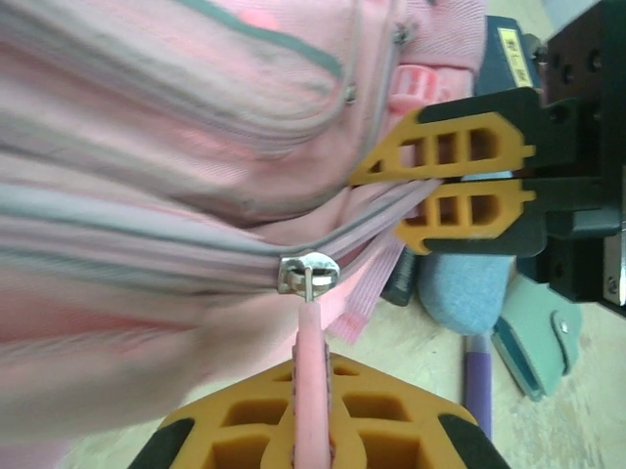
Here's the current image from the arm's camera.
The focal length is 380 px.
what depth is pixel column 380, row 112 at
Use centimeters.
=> 16.7 centimeters
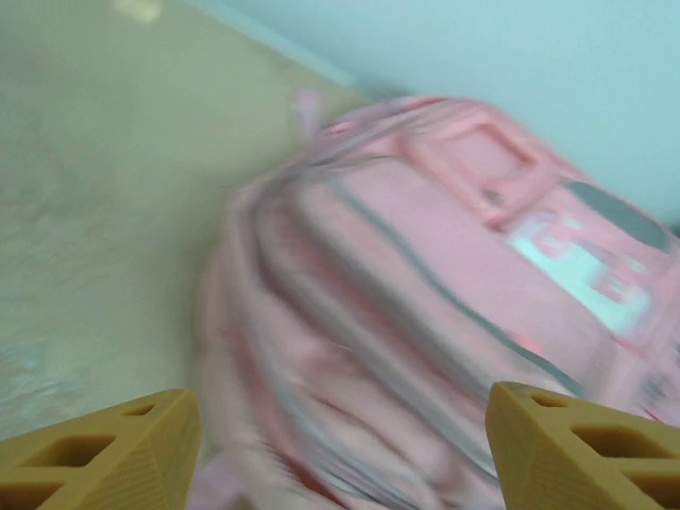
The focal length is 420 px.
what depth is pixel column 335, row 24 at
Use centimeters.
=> 50.1 centimeters
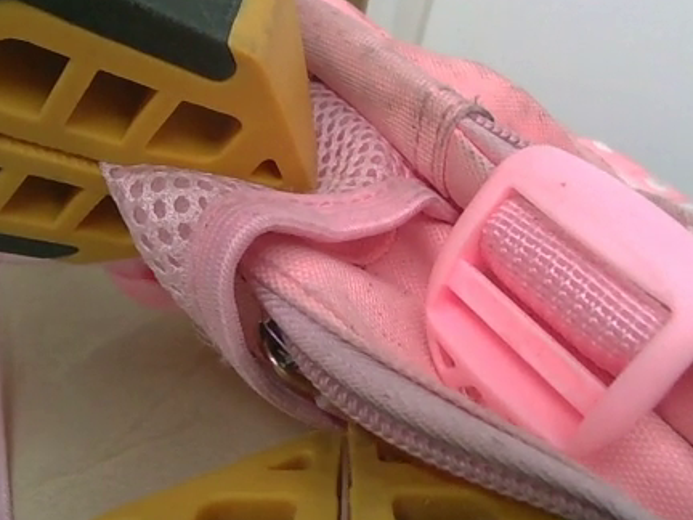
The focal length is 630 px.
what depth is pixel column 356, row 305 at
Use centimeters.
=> 8.6 centimeters
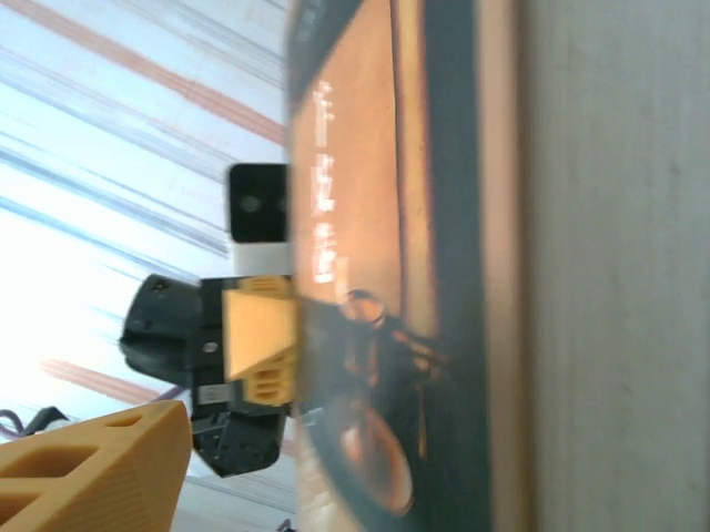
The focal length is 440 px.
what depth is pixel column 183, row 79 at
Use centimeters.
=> 70.2 centimeters
